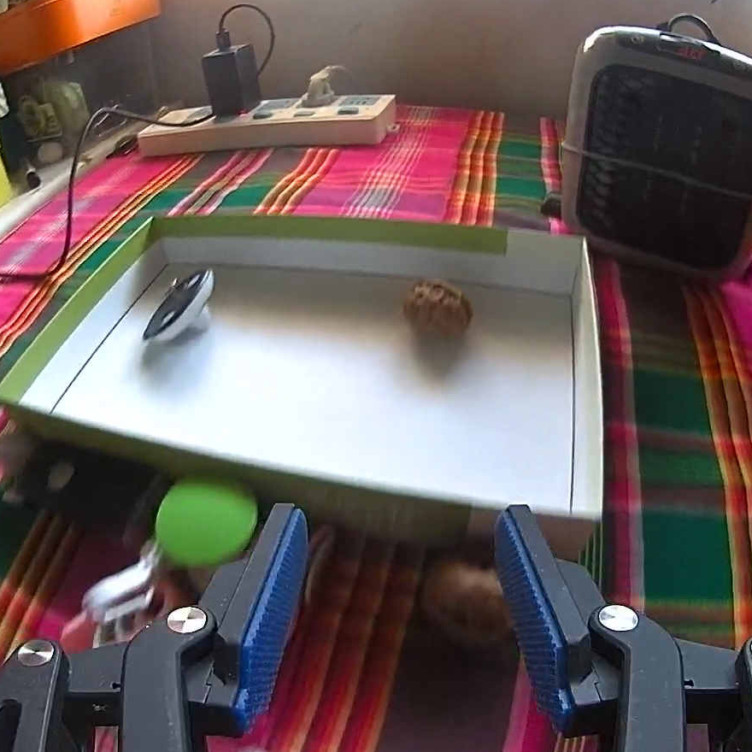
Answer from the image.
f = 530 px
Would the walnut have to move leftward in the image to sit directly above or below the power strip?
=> yes
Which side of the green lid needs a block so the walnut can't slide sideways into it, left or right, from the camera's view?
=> right
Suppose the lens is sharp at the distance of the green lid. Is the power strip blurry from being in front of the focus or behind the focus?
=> behind the focus
